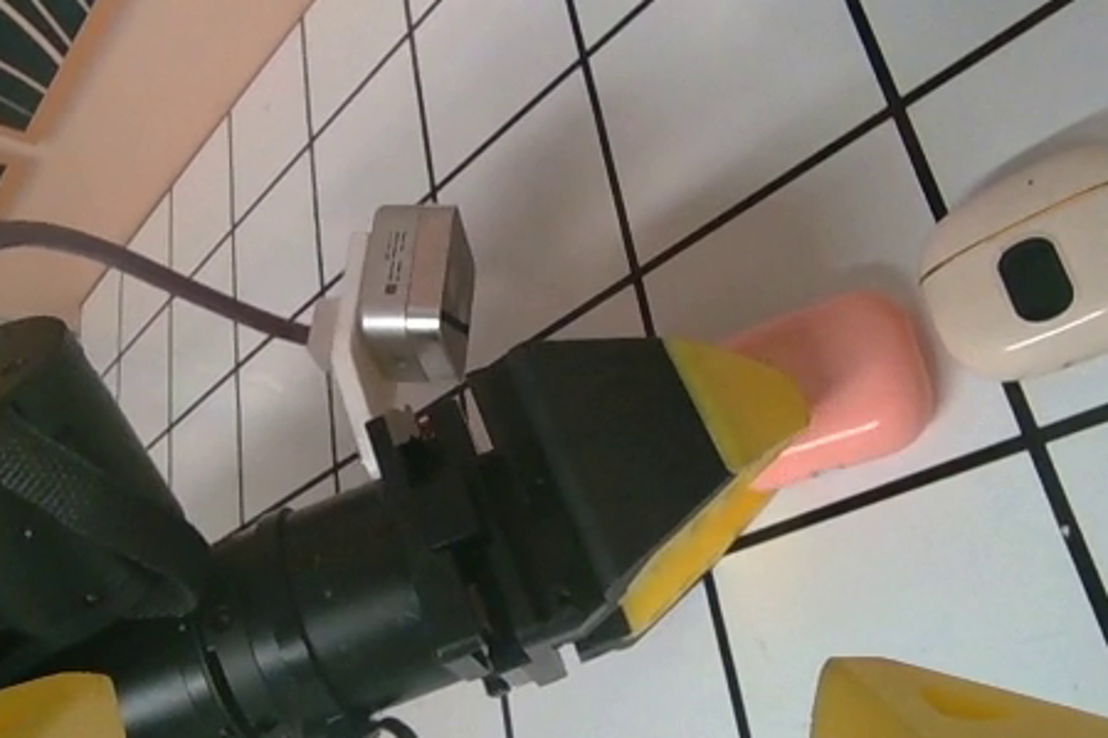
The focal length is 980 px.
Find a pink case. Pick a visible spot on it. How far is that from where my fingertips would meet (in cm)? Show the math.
Where the fingertips would meet: at (462, 720), depth ≈ 9.3 cm
Pink case: at (837, 388), depth ≈ 24.9 cm
Forward = object depth - fingertip depth = 24.9 - 9.3 = 15.6 cm
Right of the fingertips ≈ 10.0 cm
Down from the fingertips ≈ -2.7 cm
Distance = sqrt(forward^2 + right^2 + down^2) = sqrt(15.6^2 + 10.0^2 + (-2.7)^2) = 18.7 cm
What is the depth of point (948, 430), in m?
0.244
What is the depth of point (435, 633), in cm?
20.6
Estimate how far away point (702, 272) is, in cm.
31.7
